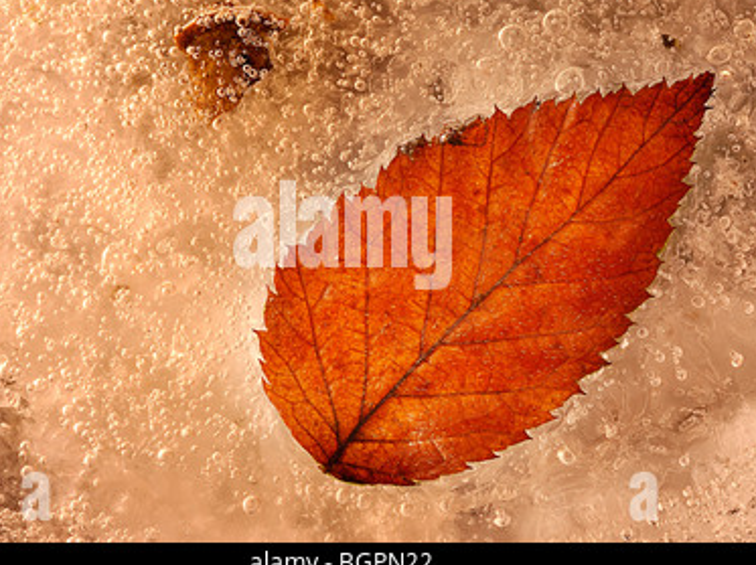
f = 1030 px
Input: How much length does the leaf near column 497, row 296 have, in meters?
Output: roughly 0.049 meters
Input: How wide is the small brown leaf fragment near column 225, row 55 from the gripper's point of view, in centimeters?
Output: roughly 0.9 centimeters
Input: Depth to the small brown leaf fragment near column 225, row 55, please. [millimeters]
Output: roughly 100 millimeters
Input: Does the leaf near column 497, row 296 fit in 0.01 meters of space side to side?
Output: no
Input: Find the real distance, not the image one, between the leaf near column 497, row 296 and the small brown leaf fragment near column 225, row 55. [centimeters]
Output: roughly 3.5 centimeters
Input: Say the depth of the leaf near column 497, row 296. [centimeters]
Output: roughly 9.2 centimeters
